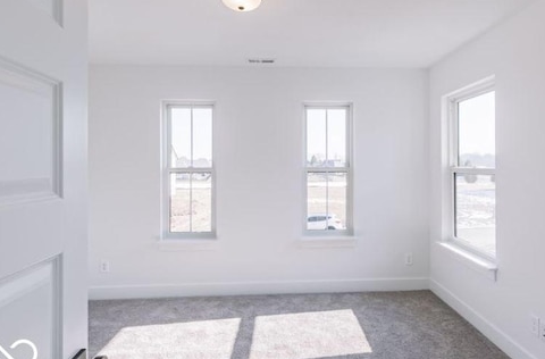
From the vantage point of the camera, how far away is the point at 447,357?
2.55m

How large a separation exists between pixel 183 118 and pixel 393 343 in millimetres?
3010

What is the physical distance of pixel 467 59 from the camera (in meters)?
2.98

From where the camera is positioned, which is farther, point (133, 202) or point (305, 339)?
point (133, 202)

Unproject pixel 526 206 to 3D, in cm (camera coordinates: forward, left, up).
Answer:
(232, -174, -18)

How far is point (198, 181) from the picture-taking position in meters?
4.04

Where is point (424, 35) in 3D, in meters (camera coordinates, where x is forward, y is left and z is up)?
(2.81, -1.25, 1.19)

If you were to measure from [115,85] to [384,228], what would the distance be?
3247 millimetres

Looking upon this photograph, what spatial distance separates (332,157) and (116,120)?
2324 mm

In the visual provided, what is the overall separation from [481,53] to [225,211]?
2845 mm

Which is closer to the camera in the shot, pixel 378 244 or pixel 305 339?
pixel 305 339

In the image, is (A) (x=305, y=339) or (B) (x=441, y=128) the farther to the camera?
(B) (x=441, y=128)

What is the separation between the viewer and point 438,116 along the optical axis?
11.7 feet

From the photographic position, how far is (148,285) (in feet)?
12.9

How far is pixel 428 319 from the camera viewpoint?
10.3 ft

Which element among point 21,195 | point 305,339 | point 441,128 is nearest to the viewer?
point 21,195

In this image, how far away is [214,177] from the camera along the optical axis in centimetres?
397

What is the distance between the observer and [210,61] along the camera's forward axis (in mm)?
3708

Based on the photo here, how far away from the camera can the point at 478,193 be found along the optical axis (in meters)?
3.05

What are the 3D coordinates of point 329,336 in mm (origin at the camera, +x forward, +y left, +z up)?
(2918, -471, -1265)

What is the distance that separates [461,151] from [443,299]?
1.50 m

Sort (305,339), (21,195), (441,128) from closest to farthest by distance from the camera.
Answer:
1. (21,195)
2. (305,339)
3. (441,128)

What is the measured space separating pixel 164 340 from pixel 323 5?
109 inches
